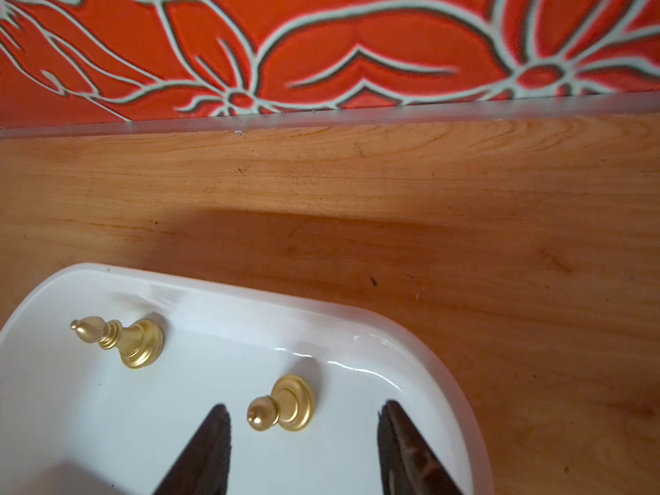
Prompt: If you extend the line from the gold pawn at [281, 410] through the gold bishop at [119, 339] beyond the gold bishop at [119, 339], does it keep heading left or right horizontally?
[A] right [B] left
Response: [B]

Prompt: Packing a shelf left to right in the order shown in the photo, does the gold bishop at [119, 339] go in before or after the gold pawn at [281, 410]?
[A] before [B] after
Response: [A]

